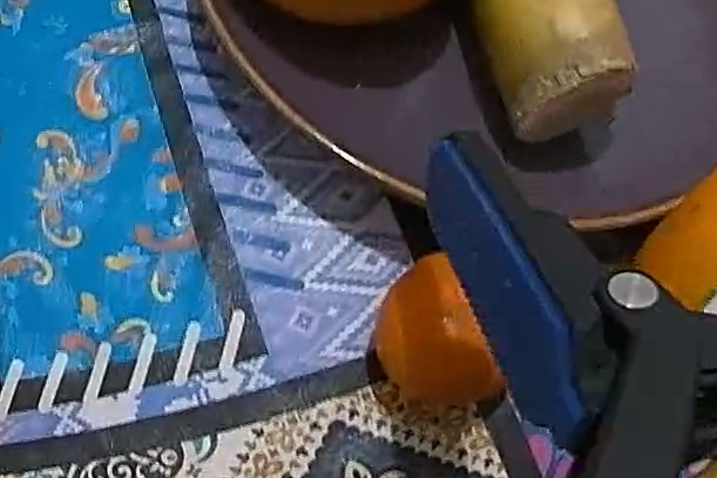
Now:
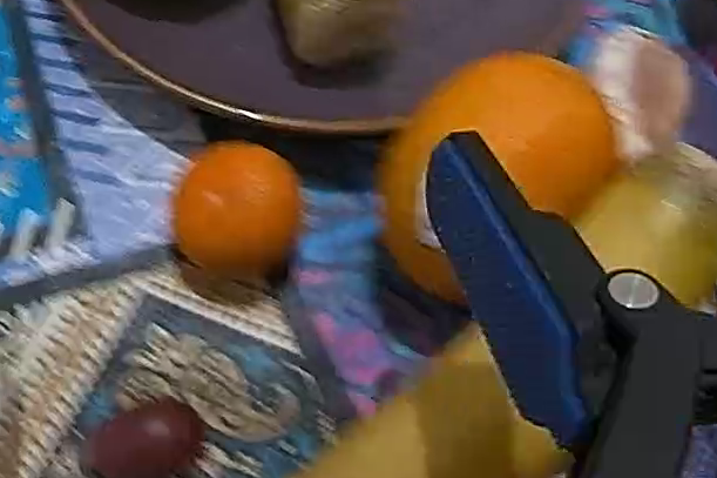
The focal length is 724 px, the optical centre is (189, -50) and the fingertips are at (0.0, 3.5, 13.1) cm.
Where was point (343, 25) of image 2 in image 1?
[575, 101]
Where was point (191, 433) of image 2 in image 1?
out of view
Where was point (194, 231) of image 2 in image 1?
[397, 347]
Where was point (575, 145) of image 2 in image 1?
out of view
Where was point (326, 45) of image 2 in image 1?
[551, 123]
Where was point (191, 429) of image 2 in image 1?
out of view
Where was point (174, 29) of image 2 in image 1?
[366, 96]
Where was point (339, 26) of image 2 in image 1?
[571, 103]
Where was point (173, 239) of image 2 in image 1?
[369, 355]
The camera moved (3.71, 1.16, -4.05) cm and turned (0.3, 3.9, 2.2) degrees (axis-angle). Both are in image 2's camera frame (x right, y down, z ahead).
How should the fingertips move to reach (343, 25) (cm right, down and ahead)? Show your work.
In image 1: (575, 101)
Lens distortion: too large to triangulate
Estimated depth ≈ 18.9 cm
Right of the camera = (x − centre x) × depth / focal length = (343 − 189) × 18.9 / 724 = 4.0 cm
Down from the camera = (y − centre y) × depth / focal length = (25 − (-50)) × 18.9 / 724 = 2.0 cm
Offset = (right, down, depth) − fingertips = (4.0, 2.0, 18.9) − (0.0, 3.5, 13.1) = (4.0, -1.5, 5.8) cm
Between the fingers? no
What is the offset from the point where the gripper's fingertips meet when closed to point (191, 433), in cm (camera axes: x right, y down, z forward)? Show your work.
In image 1: out of view, so can't triangulate
Estimated depth ≈ 13.2 cm
Right of the camera ≈ 0.0 cm
Down from the camera ≈ 10.5 cm
Offset = (right, down, depth) − fingertips = (0.0, 10.5, 13.2) − (0.0, 3.5, 13.1) = (0.0, 7.0, 0.1) cm
Between the fingers? no
